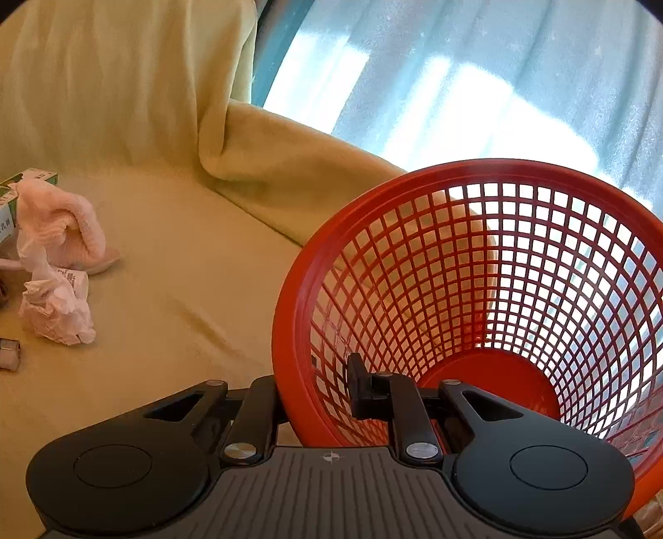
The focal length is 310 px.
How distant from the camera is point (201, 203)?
0.462m

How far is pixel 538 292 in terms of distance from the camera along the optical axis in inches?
7.39

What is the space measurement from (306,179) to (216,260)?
20.0 centimetres

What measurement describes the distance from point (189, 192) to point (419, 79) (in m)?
0.487

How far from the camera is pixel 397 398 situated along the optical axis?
8.3 centimetres

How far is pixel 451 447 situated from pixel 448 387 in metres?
0.021

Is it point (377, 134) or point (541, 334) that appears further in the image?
point (377, 134)

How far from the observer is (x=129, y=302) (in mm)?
230

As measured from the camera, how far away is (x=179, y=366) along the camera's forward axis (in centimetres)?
20.8

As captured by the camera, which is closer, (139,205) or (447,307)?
(447,307)

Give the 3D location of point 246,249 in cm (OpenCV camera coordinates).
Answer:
(-11.6, -4.9, 40.8)

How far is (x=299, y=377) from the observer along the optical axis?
91mm

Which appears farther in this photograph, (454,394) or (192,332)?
(192,332)

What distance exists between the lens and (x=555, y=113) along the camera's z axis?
425 mm

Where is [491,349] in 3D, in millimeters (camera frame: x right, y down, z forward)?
(126, 51, 219)

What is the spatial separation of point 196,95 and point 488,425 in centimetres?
58.1

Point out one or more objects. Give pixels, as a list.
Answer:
- red mesh basket (488, 298)
- curtained window (476, 83)

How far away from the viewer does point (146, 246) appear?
30.5 cm
